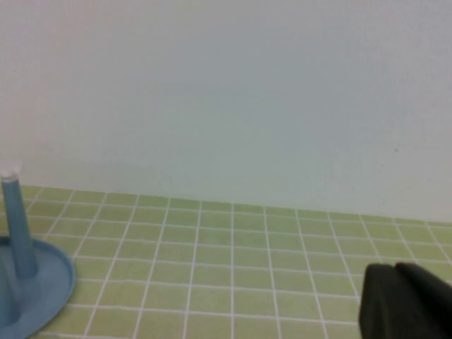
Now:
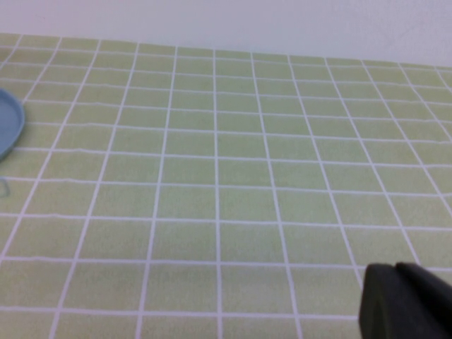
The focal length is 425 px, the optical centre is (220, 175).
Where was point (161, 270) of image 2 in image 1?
out of view
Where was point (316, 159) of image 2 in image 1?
[319, 319]
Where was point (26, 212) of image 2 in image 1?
out of view
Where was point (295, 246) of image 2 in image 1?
out of view
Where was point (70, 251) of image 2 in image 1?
out of view
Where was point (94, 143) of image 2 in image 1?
[131, 300]
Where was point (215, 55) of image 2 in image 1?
[233, 208]
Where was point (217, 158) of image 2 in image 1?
[233, 316]
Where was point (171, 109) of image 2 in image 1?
[195, 264]
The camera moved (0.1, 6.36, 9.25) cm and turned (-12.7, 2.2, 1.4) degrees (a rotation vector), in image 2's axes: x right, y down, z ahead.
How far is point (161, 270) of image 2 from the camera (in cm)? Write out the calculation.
In image 1: out of view, so can't triangulate
Depth ≈ 29.5 cm
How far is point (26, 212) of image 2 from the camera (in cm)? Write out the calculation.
In image 1: out of view, so can't triangulate
Depth ≈ 32.5 cm
